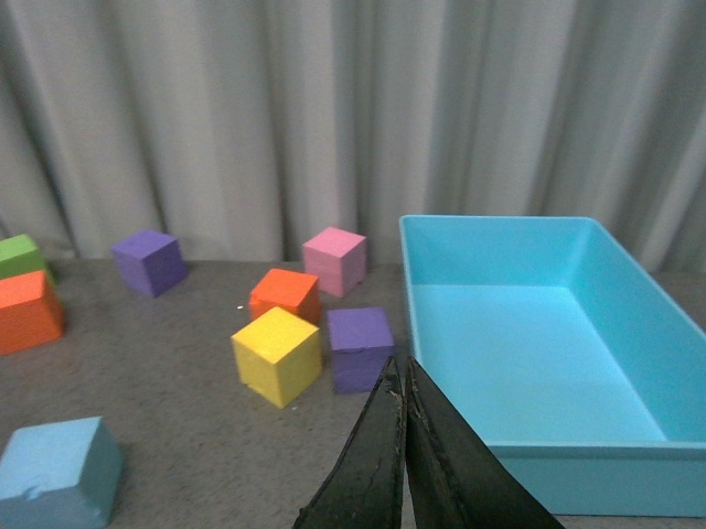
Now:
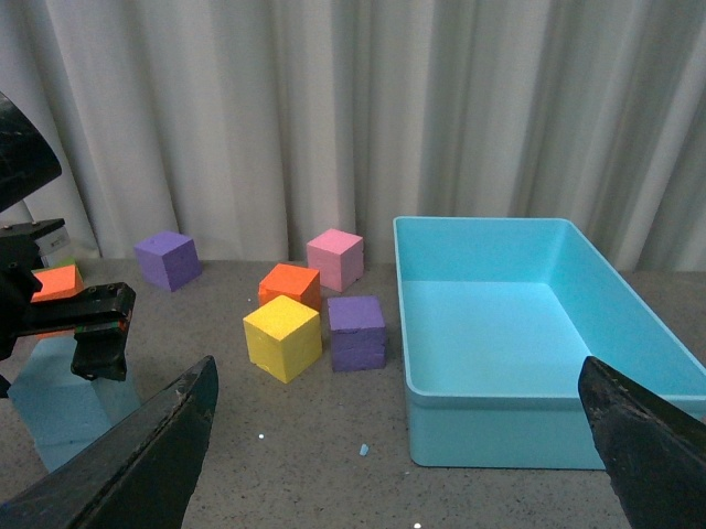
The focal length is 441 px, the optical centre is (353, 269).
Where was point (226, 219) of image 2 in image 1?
[214, 217]
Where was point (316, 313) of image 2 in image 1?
[314, 329]
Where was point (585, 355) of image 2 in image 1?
[615, 374]
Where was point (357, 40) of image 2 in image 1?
[359, 15]
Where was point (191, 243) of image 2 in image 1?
[175, 243]
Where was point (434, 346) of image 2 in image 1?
[446, 362]
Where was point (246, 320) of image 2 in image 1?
[236, 338]
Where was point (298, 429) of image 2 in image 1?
[296, 465]
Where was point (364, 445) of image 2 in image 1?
hidden
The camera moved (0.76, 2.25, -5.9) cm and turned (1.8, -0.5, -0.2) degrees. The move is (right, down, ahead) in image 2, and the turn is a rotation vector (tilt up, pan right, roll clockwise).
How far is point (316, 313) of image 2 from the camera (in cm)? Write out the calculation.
Same point in image 1: (314, 329)
Lens distortion: small
With the camera's turn undone = (314, 329) rotated by (-1.8, 0.5, 0.2) degrees = (317, 343)
Disparity in y = 343 - 313 = 30 px
Pixels from centre = 343 - 269 = 74 px
Depth = (focal length · move down - pixels from centre · move ahead) / disparity = (441 · 2.25 - 74 · (-5.9)) / 30 = (992.25 - (-436.6)) / 30 = 1428.85 / 30 = 47.6 cm
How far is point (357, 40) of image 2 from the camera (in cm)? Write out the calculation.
Same point in image 1: (359, 15)
Lens distortion: small
With the camera's turn undone = (359, 15) rotated by (-1.8, 0.5, 0.2) degrees = (364, 33)
Disparity in x = 364 - 357 = 7 px, too small to triangulate
Estimated depth ≈ 57.9 cm
